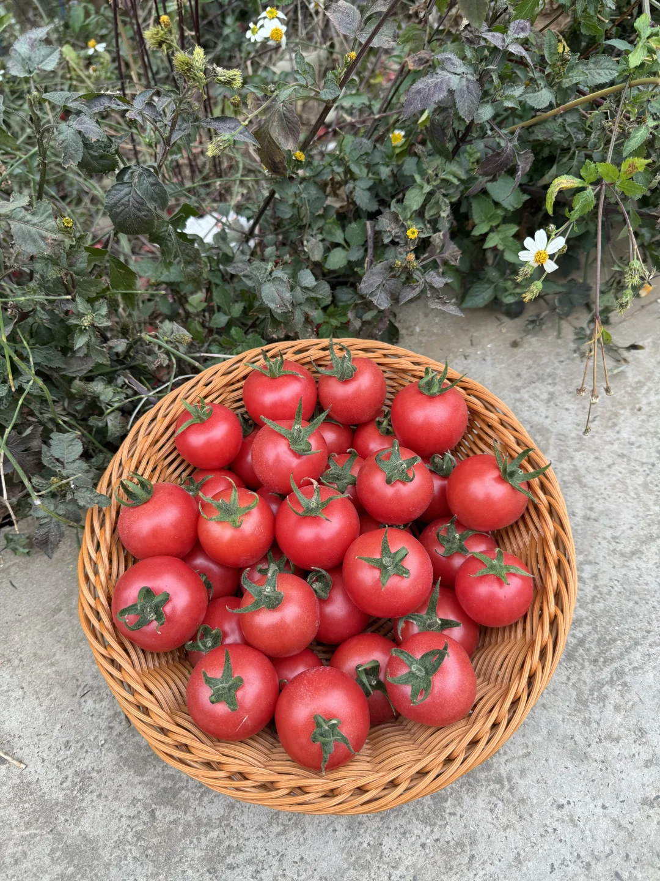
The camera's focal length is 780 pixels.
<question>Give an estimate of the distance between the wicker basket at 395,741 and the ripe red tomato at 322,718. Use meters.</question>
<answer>0.069 m.</answer>
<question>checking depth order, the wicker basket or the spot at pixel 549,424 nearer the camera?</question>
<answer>The wicker basket.</answer>
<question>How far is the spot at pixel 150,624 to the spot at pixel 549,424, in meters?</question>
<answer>0.376 m.</answer>
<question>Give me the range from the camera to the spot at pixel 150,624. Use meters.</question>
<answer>0.455 m.</answer>
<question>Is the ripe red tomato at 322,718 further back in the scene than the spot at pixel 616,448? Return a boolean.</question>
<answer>False</answer>
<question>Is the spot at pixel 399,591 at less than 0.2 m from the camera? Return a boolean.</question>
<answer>False</answer>
